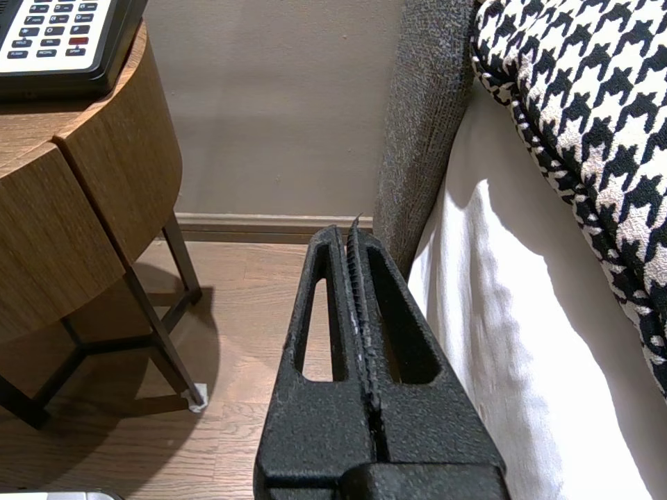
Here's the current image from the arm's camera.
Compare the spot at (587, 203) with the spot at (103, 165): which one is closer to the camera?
The spot at (587, 203)

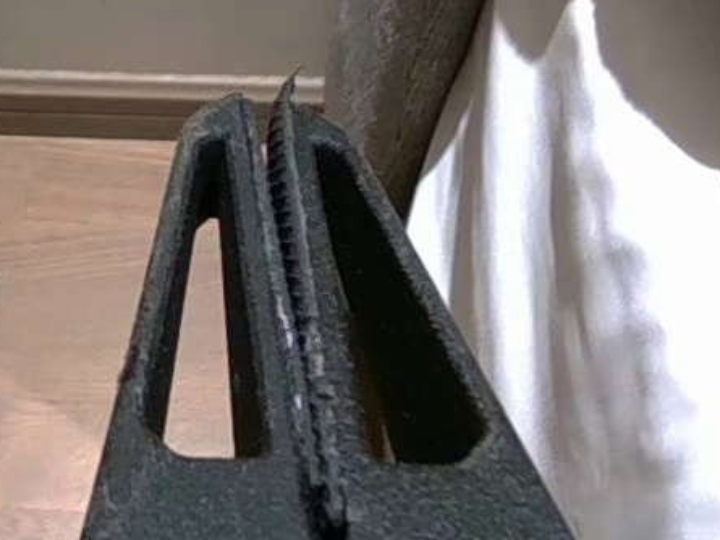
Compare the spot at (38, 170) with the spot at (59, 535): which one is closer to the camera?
The spot at (59, 535)

